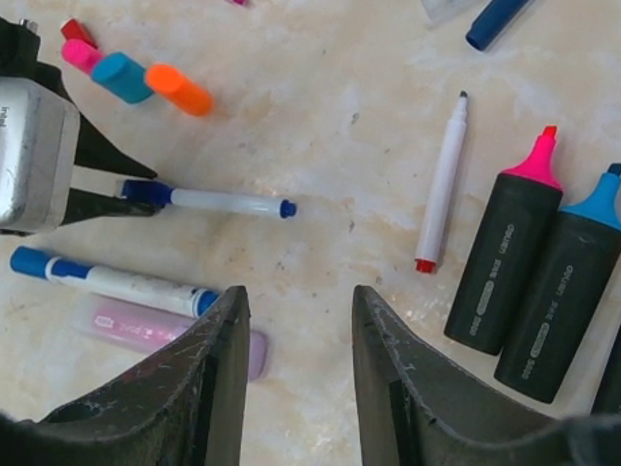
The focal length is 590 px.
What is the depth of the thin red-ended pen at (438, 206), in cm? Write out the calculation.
True span ≈ 8.6 cm
Edge pixels: (424, 273), (464, 92)
Span in pixels = √((464 - 424)² + (273 - 92)²) = 185 px
Distance = focal length × true span / span in pixels = 590 × 8.6 / 185 = 27.4 cm
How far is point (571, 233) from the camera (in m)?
0.23
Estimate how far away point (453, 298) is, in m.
0.26
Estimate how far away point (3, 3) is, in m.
0.43
